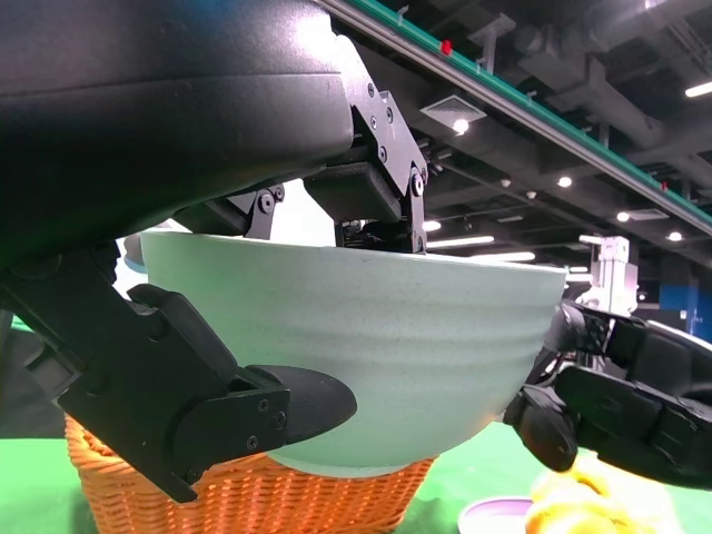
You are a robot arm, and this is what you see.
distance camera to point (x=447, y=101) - 13.8 feet
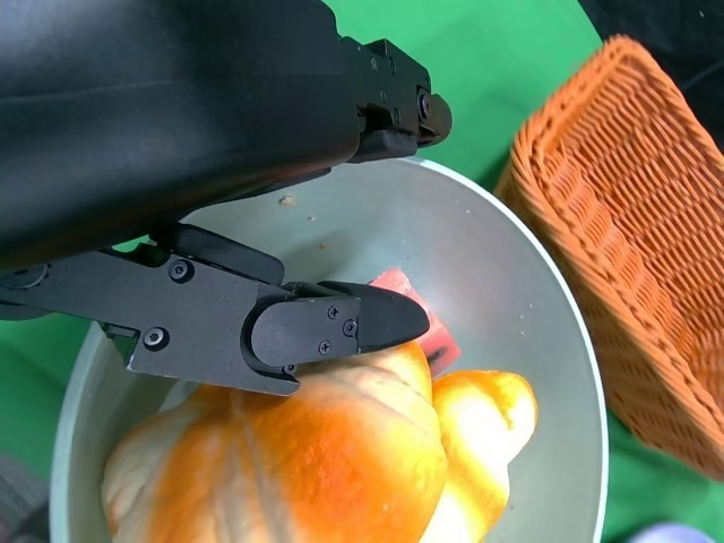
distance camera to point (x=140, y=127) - 0.2 feet
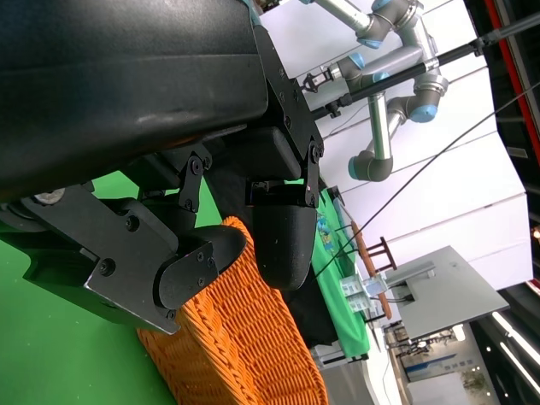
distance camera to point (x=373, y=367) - 3.5 feet
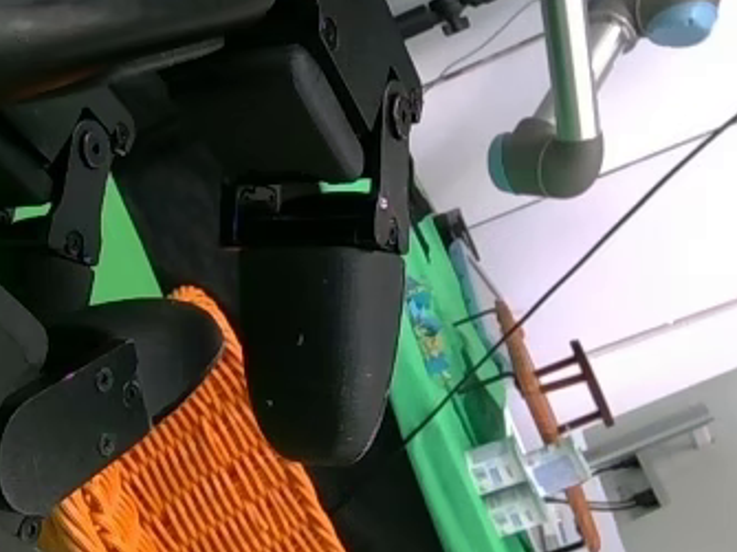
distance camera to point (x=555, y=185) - 4.9 feet
